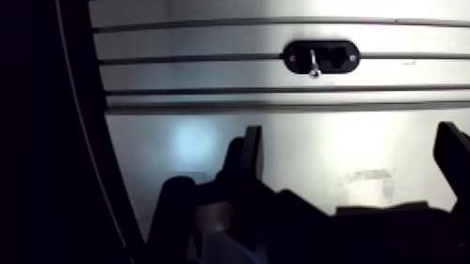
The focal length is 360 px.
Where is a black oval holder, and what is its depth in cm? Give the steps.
Location: (321, 57)
Edge pixels: (280, 58), (360, 58)
Size in pixels = 360 − 280 = 80 px
True size ≈ 10.9 cm
Distance = focal length × true size ÷ size in pixels = 360 × 10.9 ÷ 80 = 49.0 cm
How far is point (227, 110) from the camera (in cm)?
51.6
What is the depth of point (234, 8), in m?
0.46
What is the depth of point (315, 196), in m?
0.58
